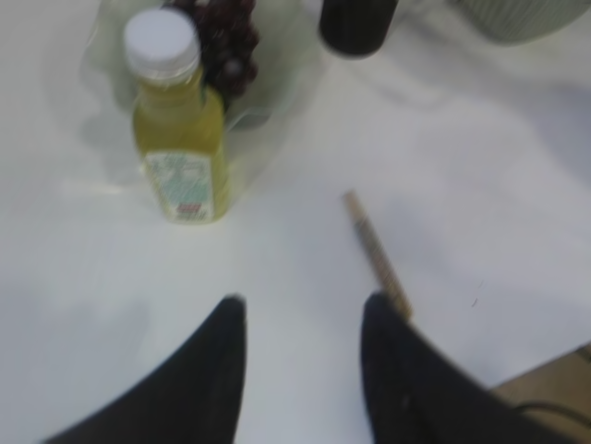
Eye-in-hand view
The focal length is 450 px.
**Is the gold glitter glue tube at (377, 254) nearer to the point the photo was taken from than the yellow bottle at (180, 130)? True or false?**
False

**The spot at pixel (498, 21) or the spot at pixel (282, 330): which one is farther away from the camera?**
spot at pixel (498, 21)

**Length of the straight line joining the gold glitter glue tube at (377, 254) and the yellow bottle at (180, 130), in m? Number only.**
0.212

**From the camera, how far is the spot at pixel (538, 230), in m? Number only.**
0.454

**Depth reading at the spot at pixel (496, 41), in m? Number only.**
0.556

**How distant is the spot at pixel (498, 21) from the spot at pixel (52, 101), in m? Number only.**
0.498

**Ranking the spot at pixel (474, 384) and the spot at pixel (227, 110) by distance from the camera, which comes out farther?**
spot at pixel (227, 110)

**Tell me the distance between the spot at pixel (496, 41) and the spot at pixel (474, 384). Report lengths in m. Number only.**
0.570

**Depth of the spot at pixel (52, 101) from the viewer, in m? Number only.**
0.460

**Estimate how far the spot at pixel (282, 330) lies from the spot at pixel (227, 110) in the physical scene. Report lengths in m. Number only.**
0.211

